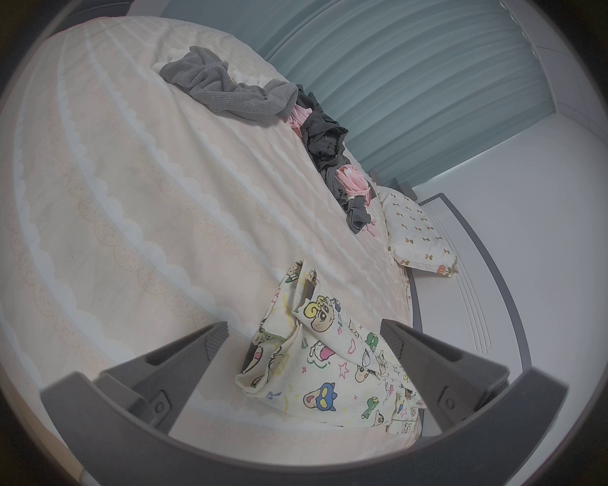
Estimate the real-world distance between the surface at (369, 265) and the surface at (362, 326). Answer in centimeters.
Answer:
18.9 centimeters.
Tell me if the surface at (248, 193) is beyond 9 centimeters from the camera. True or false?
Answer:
True.
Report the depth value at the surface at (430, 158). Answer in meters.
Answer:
1.146 meters.
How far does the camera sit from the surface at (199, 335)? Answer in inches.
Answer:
2.8 inches.
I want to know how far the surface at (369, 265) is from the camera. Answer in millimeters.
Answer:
421 millimeters.
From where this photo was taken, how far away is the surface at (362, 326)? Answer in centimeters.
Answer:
27.2 centimeters.
